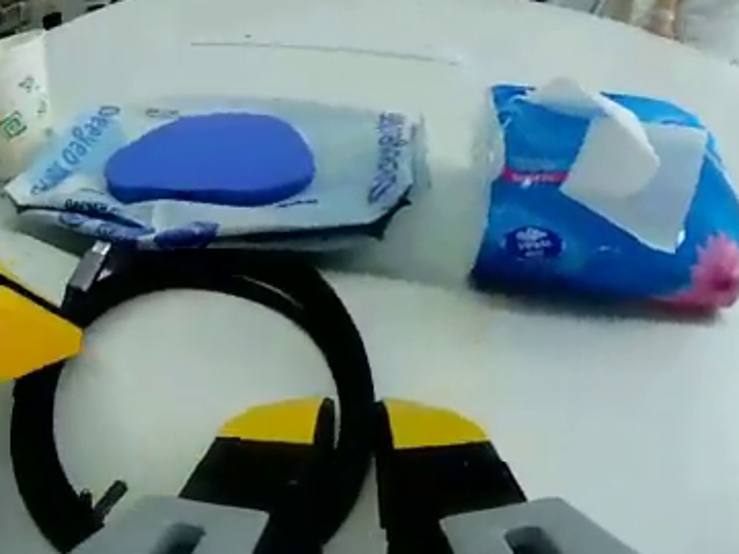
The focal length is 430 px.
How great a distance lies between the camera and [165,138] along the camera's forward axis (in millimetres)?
213

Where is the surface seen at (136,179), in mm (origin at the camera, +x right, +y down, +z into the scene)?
(-115, -45, 188)

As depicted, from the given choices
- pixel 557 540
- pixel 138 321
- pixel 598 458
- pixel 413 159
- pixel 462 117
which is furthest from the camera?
pixel 462 117

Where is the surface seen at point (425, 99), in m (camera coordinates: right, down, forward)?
(0.045, -0.134, 0.308)

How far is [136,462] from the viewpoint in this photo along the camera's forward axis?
0.113 m

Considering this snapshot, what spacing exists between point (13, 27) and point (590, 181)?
4.781 meters

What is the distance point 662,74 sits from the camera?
454mm

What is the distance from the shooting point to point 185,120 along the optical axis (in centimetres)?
22.7

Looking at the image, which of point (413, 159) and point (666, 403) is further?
point (413, 159)

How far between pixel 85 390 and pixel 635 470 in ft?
0.624

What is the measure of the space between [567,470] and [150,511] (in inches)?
4.65

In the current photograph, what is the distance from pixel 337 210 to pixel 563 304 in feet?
0.342

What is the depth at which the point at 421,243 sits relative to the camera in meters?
0.193

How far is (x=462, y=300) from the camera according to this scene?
171 mm

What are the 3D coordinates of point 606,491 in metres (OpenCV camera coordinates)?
(0.076, 0.072, 0.113)

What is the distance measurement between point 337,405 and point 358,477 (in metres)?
0.027

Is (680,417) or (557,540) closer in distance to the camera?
(557,540)

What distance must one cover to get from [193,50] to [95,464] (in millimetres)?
428

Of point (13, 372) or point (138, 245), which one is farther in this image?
point (138, 245)

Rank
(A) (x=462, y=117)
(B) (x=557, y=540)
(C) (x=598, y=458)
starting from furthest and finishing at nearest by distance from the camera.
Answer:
(A) (x=462, y=117)
(C) (x=598, y=458)
(B) (x=557, y=540)

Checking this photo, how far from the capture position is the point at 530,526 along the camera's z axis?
0.060 m

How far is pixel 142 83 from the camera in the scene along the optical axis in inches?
12.76

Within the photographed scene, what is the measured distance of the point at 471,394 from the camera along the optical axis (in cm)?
14.1
